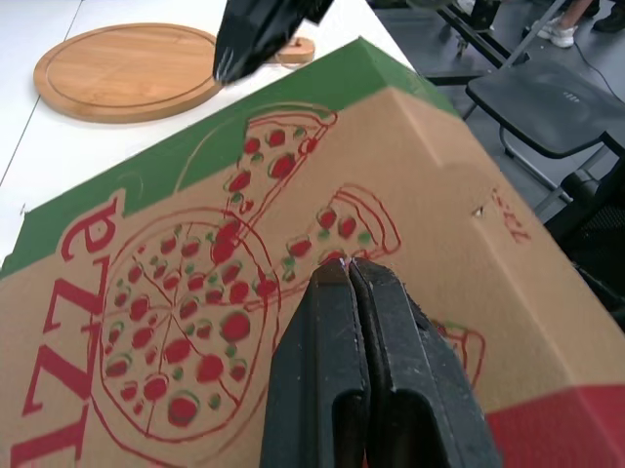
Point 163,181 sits 16 cm from the camera.
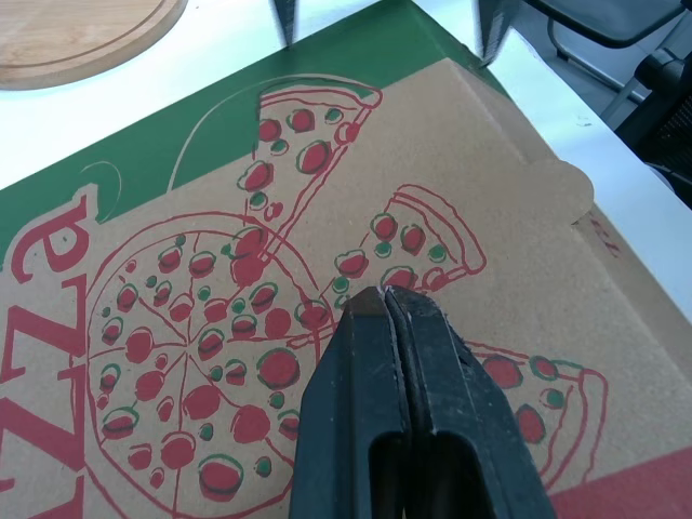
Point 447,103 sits 12 cm from the camera.
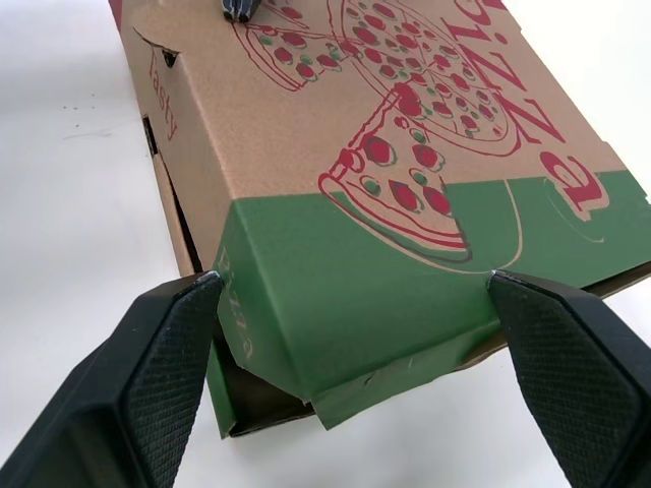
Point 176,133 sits 13 cm from the camera.
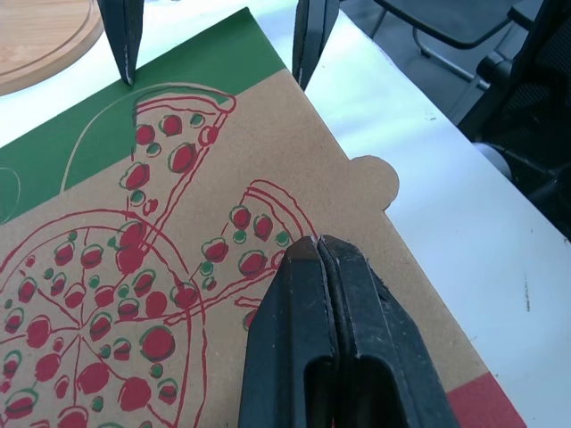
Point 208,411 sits 9 cm from the camera.
